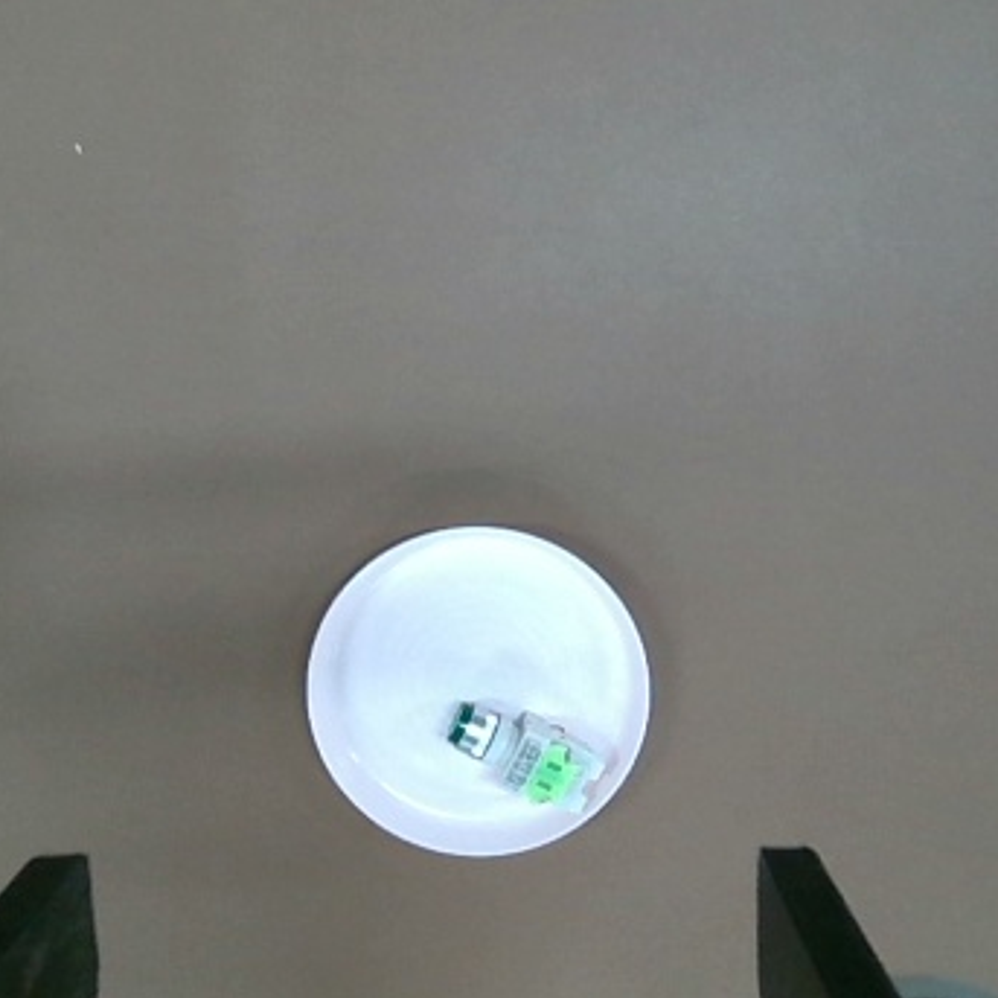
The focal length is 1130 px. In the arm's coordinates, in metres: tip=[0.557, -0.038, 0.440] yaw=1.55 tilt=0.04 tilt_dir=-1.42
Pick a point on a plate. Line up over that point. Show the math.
Plate: pixel (484, 615)
Going straight down, the gripper lands at: (507, 471)
Gap right in the image: about -0.013 m
Gap up in the image: about -0.076 m
Image right, in the arm's axes = (cos(yaw), sin(yaw)) = (cos(1.55), sin(1.55)) = (0.021, 1.000)
Image up, in the arm's axes = (-sin(yaw), cos(yaw)) = (-1.000, 0.021)
Move = gap right * image right + gap up * image up = -0.013 * (0.021, 1.000) + (-0.076) * (-1.000, 0.021) = (0.076, -0.015) m
Goal = tip + move = (0.557, -0.038) + (0.076, -0.015) = (0.633, -0.053) m
Length of the move = sqrt(0.076^2 + (-0.015)^2) = 0.077 m
Lined up before moving (within 0.02 m)? 0.077 >= 0.02, so no
